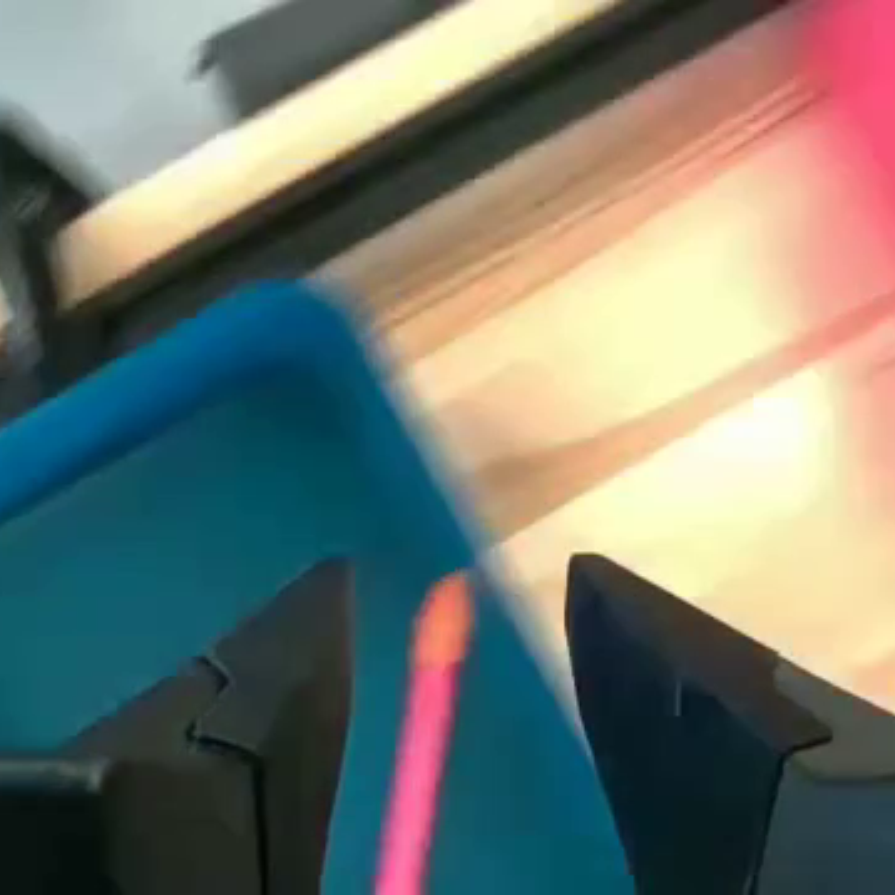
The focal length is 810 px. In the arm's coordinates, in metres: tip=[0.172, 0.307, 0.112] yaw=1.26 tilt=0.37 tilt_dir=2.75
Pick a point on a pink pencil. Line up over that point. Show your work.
Pink pencil: pixel (441, 635)
Going straight down, the gripper lands at: (426, 532)
Gap right in the picture ≈ 0.004 m
Gap up in the picture ≈ -0.028 m
Picture right, in the arm's axes = (cos(yaw), sin(yaw)) = (cos(1.26), sin(1.26)) = (0.306, 0.952)
Picture up, in the arm's axes = (-sin(yaw), cos(yaw)) = (-0.952, 0.306)
Move = gap right × picture right + gap up × picture up = 0.004 × (0.306, 0.952) + (-0.028) × (-0.952, 0.306) = (0.028, -0.005) m
Target = tip + move = (0.172, 0.307) + (0.028, -0.005) = (0.200, 0.302) m
Length of the move = √(0.028² + (-0.005)²) = 0.028 m
Already lined up (within 0.02 m)? 0.028 ≥ 0.02, so no
